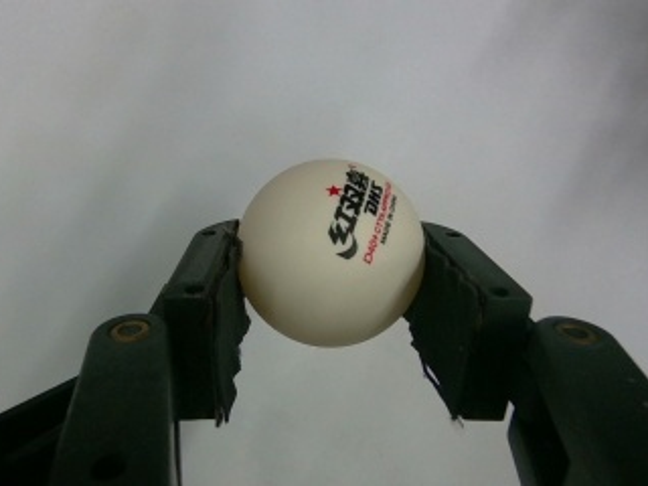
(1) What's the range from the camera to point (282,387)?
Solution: around 7.8 in
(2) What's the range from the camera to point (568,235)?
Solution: around 8.9 in
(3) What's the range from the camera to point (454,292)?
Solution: around 3.3 in
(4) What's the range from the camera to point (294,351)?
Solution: around 7.9 in
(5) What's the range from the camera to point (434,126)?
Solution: around 8.6 in
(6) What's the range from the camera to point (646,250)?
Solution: around 9.1 in
